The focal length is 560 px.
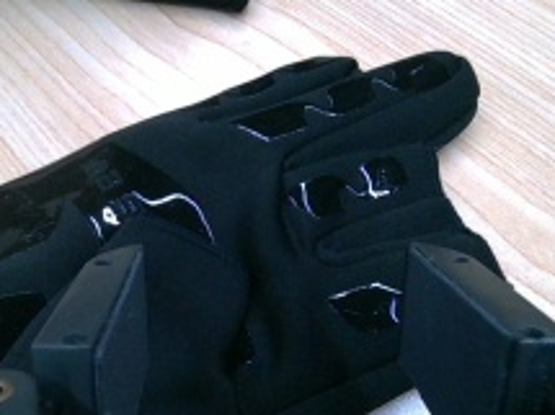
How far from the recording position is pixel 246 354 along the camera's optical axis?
0.389 feet

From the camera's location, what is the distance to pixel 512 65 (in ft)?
0.64

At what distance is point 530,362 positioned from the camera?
0.07m

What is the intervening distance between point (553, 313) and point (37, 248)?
0.13 meters

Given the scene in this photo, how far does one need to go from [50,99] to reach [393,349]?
0.12 meters

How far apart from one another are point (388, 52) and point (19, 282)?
140 mm

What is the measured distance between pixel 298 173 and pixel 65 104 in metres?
0.08

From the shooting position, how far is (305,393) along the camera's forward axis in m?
0.12

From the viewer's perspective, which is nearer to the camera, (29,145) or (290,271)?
(290,271)

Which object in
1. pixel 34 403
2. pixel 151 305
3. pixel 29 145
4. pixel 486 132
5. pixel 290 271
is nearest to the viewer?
pixel 34 403

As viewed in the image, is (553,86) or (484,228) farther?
(553,86)

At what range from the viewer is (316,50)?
190 mm

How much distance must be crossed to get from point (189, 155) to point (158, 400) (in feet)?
0.20

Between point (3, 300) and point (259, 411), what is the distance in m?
0.06

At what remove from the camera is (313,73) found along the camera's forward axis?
0.17m

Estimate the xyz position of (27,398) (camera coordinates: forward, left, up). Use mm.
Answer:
(59, 28, -21)

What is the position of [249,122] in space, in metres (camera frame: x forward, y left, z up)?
(0.148, 0.008, 0.022)

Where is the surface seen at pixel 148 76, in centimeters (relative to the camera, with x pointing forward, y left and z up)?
(17.6, 4.1, 4.1)

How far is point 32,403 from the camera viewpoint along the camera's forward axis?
58 millimetres

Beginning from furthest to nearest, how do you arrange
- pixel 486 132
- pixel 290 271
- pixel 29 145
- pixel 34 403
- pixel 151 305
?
pixel 486 132 → pixel 29 145 → pixel 290 271 → pixel 151 305 → pixel 34 403

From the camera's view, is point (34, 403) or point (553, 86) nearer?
point (34, 403)

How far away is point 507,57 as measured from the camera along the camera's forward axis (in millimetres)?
198

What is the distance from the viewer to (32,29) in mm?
182
